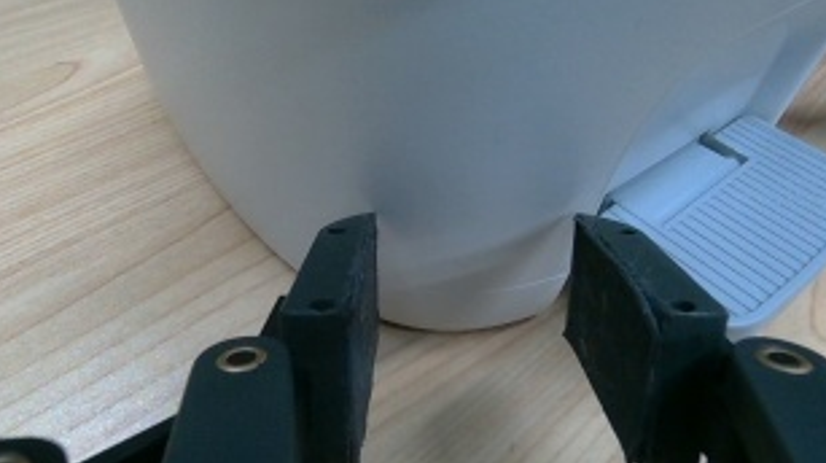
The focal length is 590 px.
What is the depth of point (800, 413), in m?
0.06
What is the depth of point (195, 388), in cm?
6.5
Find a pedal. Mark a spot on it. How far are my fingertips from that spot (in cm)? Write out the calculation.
Where the fingertips would meet: pixel (467, 270), depth ~ 11.4 cm
Pedal: pixel (760, 219), depth ~ 16.8 cm
Ahead = object depth - fingertip depth = 16.8 - 11.4 = 5.4 cm
Right of the fingertips ~ 8.9 cm
Down from the fingertips ~ -1.1 cm
Total distance = sqrt(ahead**2 + right**2 + down**2) = sqrt(5.4**2 + 8.9**2 + (-1.1)**2) = 10.5 cm
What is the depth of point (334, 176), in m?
0.14
